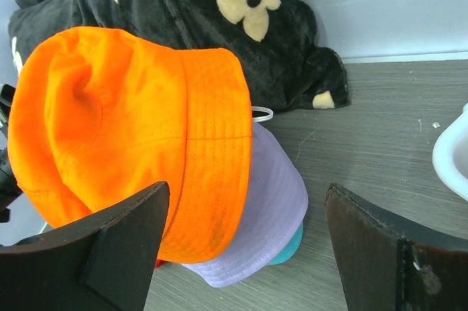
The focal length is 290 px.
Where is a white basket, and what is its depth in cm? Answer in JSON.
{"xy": [458, 145], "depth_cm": 23.4}
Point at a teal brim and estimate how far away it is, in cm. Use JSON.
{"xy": [288, 251], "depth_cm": 29.8}
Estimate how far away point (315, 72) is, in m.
0.451
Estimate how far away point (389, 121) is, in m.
0.382
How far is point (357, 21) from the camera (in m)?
0.427
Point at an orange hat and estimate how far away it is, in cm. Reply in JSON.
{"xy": [130, 118], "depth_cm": 22.7}
